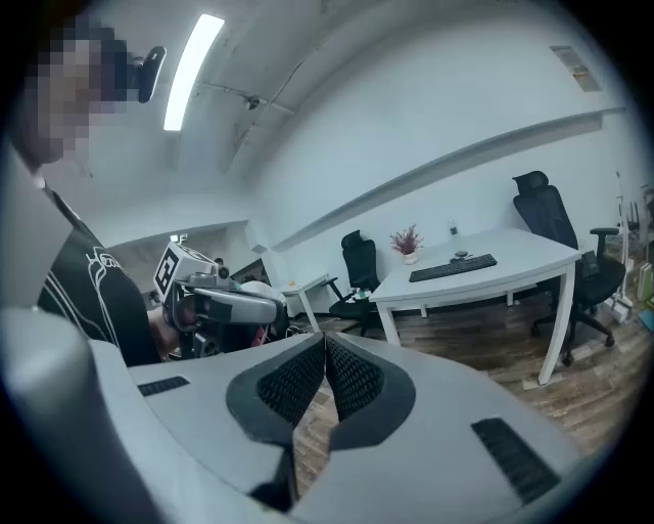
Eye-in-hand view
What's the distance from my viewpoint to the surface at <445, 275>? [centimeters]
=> Depth: 65.0 centimeters.
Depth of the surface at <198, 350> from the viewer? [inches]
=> Its depth is about 5.4 inches.
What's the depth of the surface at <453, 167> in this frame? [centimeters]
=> Somewhere near 103.6 centimeters.
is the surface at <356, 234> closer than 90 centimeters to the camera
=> No
